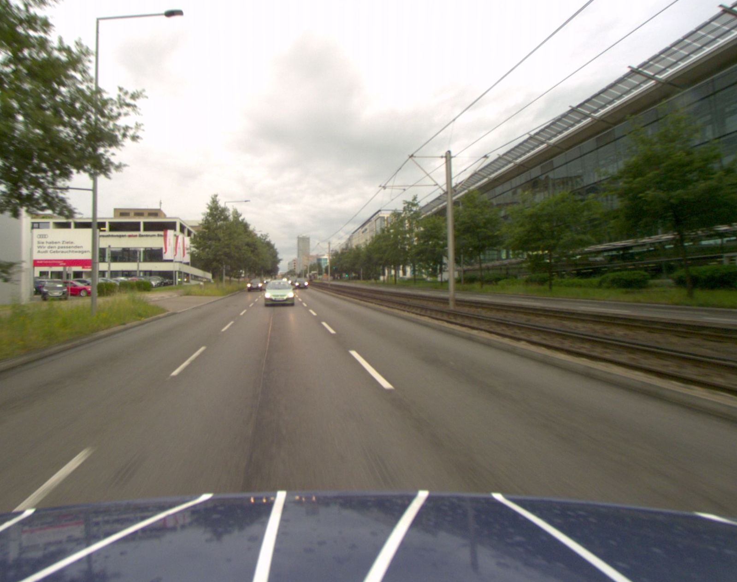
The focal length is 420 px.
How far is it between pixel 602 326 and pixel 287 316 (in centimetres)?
1066

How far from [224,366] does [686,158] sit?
1000 inches

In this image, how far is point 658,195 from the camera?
24657mm

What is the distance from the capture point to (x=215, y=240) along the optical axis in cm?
4307

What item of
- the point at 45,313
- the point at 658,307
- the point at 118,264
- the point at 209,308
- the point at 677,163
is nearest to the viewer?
the point at 45,313

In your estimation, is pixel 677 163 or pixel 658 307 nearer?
pixel 677 163

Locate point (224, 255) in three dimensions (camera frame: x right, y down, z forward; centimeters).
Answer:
(-1552, -378, 4211)

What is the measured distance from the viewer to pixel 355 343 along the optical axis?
10.7m

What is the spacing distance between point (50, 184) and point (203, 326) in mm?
7035

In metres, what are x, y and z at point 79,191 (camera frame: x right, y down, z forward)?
(-10.39, -3.58, 13.12)

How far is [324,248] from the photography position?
69491 mm

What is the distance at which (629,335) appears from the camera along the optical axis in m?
12.3

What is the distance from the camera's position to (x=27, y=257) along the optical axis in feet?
62.9

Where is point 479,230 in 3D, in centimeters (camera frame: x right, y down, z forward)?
(1094, -647, 4793)

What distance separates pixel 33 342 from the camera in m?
8.44

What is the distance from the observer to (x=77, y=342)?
9542 millimetres

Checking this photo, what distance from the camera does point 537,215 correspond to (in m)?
40.4

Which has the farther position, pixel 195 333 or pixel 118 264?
pixel 118 264

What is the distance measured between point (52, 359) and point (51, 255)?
33.9m

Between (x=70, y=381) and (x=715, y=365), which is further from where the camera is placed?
(x=715, y=365)

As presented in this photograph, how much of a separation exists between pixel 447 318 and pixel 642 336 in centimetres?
689

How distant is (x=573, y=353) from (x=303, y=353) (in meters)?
5.92

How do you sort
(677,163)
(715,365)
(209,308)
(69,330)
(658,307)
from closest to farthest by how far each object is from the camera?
1. (715,365)
2. (69,330)
3. (209,308)
4. (677,163)
5. (658,307)
